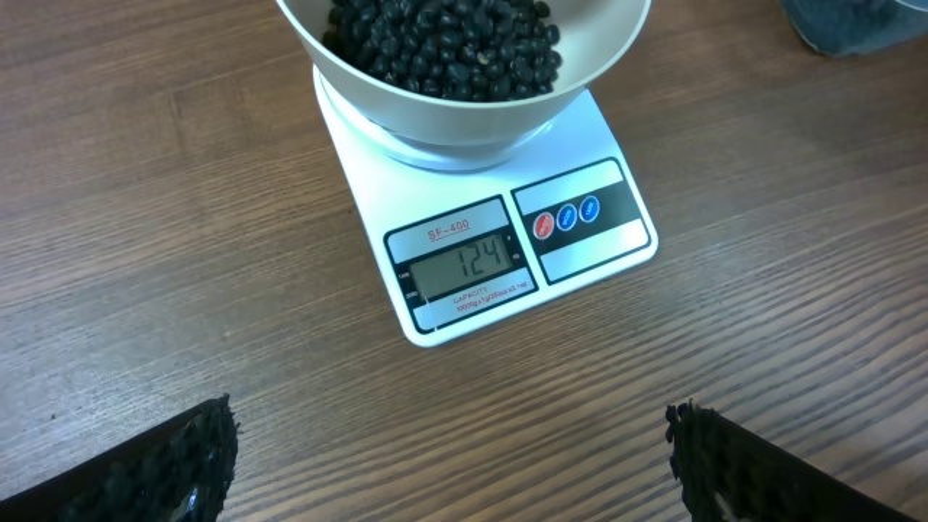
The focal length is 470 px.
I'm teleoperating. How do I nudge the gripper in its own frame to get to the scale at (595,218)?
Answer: Right 0.072 m, down 0.021 m, forward 0.175 m.
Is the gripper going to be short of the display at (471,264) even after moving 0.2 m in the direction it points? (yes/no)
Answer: No.
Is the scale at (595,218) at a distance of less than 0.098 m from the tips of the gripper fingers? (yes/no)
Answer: No.
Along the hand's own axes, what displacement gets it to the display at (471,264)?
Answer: Right 0.004 m, down 0.037 m, forward 0.150 m.
